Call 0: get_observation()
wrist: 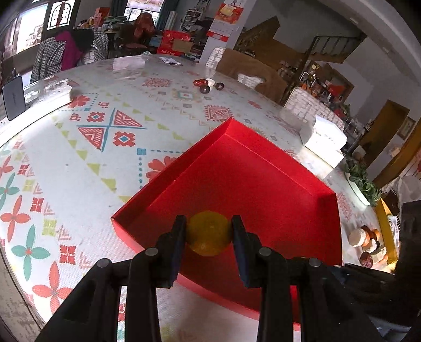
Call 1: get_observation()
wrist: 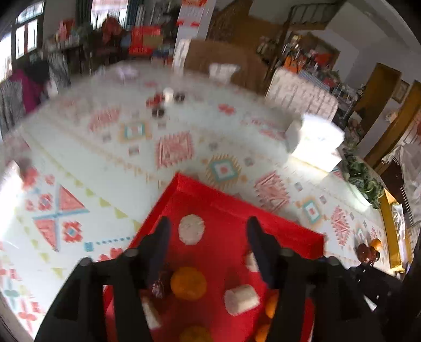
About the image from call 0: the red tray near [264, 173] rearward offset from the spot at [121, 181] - 9 cm.
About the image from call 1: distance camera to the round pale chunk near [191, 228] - 16 cm.
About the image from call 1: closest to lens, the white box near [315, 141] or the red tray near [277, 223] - The red tray.
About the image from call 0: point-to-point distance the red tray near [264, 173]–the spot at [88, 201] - 23 cm.
